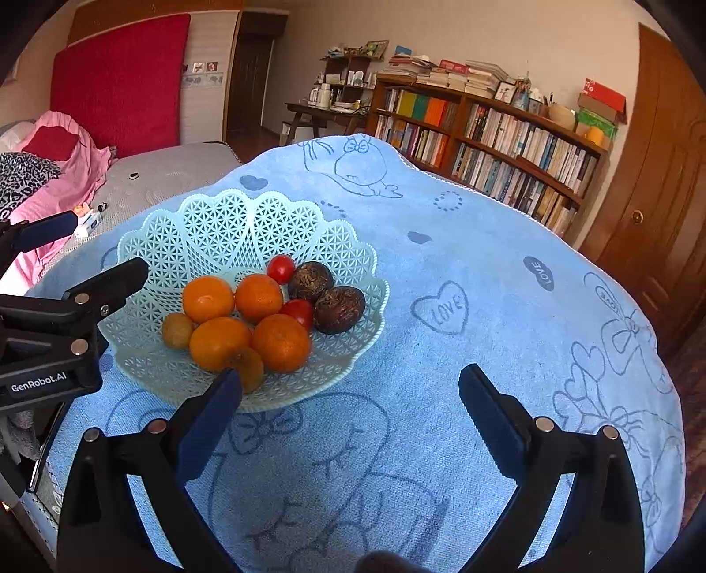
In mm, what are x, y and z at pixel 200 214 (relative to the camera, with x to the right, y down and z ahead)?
(-146, -74, 228)

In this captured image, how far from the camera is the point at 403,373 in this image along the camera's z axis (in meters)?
0.201

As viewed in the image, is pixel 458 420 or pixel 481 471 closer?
pixel 481 471

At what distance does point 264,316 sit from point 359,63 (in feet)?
8.856

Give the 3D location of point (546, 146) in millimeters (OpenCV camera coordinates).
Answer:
(932, -690, 906)

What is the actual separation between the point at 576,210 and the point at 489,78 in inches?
31.29

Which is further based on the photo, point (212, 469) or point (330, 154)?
point (330, 154)

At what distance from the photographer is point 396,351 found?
21.4 cm

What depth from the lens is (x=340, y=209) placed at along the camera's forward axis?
14.09 inches

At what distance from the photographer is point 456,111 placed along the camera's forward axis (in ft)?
3.982

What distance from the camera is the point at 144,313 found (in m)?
0.165

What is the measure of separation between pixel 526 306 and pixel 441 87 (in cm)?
153.9

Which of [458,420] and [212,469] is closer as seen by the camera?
[212,469]

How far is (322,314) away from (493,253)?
11.92 inches

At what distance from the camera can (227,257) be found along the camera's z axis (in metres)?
0.247

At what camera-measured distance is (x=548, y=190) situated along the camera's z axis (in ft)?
3.186

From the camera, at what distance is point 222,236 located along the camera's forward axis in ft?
0.801

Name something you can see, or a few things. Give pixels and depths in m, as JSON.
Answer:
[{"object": "blue towel", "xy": [441, 353], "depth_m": 0.222}, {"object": "oranges", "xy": [208, 300], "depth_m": 0.174}, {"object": "pale lattice basket", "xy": [212, 229], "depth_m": 0.239}]
